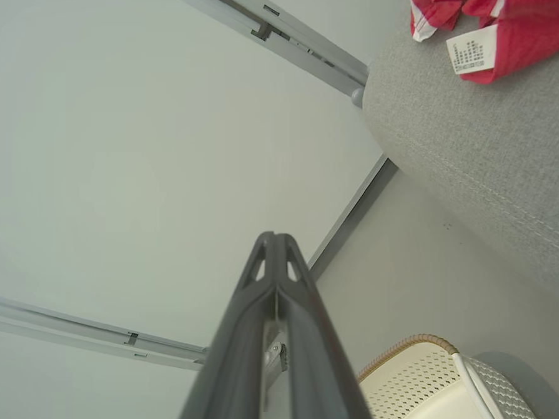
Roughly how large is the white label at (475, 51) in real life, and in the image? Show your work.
Actual size ≈ 2.5 cm
Edge pixels: (471, 32), (480, 70)
Apparent size = sqrt((480 - 471)^2 + (70 - 32)^2) = 39 px
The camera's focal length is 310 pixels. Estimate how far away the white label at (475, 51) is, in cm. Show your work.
Depth = focal length * actual size / apparent size = 310 * 2.5 / 39 = 19.9 cm
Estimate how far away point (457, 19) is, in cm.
26.6
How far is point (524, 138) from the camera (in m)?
0.192
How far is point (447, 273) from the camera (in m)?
0.590
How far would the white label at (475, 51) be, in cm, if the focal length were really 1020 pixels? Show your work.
Depth = focal length * actual size / apparent size = 1020 * 2.5 / 39 = 65.4 cm
